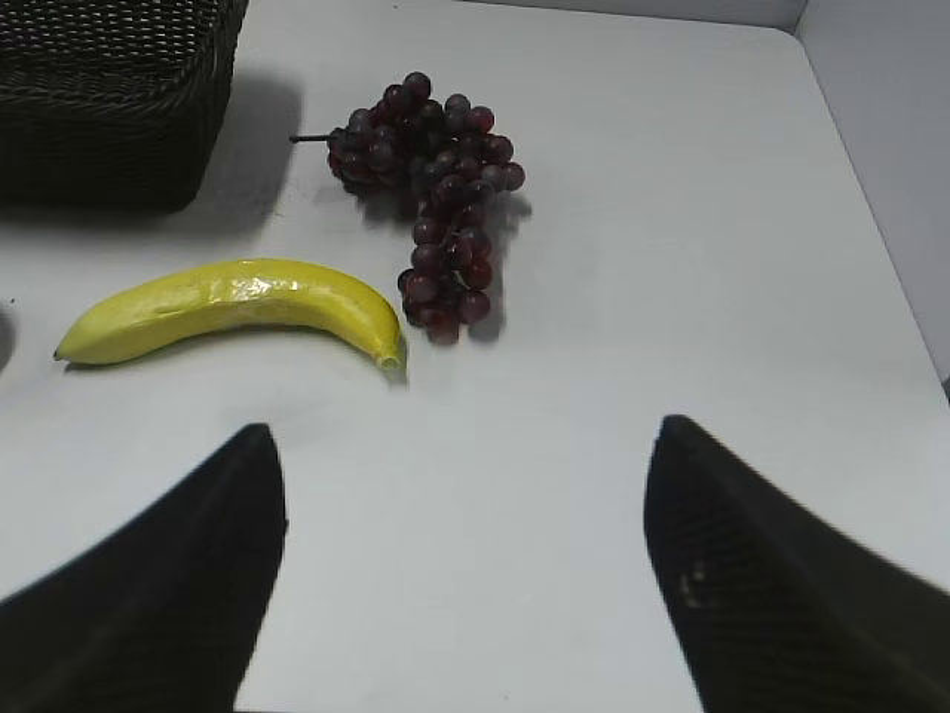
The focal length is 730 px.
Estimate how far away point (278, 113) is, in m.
0.528
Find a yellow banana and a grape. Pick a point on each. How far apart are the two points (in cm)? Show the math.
Yellow banana: pixel (223, 296), depth ≈ 38.1 cm
Grape: pixel (472, 303), depth ≈ 39.3 cm
Difference in the image plane ≈ 13.0 cm
Depth difference = 39.3 − 38.1 = 1.2 cm
Straight-line distance = √(difference in the image plane² + depth difference²) = √(13.0² + 1.2²) = 13.1 cm
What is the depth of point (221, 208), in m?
0.465
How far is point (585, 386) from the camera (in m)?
0.395
